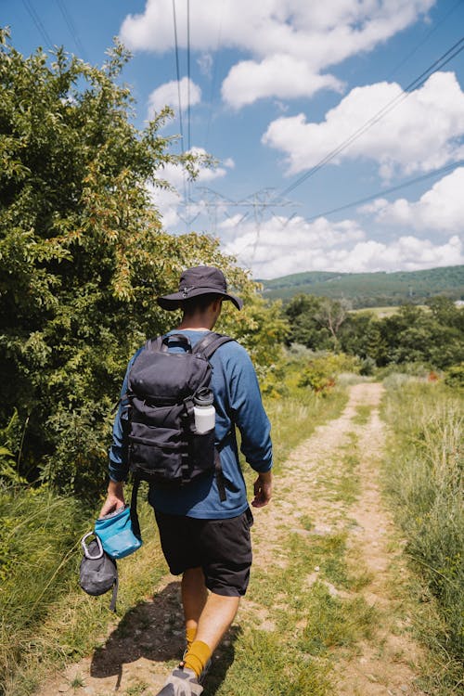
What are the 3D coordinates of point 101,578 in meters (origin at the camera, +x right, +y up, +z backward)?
(-0.69, -1.21, -2.11)

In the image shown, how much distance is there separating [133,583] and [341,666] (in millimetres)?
1625

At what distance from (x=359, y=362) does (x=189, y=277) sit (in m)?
50.5

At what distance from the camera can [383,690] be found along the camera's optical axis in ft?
7.85

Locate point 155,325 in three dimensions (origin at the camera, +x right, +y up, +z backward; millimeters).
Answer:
(-919, 273, -4816)

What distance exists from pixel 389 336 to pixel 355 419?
4680 cm

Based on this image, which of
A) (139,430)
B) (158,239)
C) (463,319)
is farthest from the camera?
(463,319)

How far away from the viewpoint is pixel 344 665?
2.57 meters

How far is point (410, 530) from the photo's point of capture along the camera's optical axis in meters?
4.22

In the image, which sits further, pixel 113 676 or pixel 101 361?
pixel 101 361

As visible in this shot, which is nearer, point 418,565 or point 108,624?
point 108,624

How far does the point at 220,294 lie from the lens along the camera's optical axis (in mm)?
2088

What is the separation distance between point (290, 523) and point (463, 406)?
26.2 ft

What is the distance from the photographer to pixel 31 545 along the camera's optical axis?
2.88 metres

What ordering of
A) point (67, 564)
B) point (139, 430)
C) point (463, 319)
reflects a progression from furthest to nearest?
point (463, 319)
point (67, 564)
point (139, 430)

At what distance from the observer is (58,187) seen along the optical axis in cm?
429

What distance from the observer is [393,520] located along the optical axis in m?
4.82

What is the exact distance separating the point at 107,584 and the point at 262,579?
186 centimetres

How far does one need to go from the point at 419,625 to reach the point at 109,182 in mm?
4924

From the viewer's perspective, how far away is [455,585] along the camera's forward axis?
9.62 feet

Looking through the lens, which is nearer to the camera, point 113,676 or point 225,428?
point 225,428

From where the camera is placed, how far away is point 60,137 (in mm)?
3998

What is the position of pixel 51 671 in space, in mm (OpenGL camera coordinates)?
(-1052, -1884, -2338)
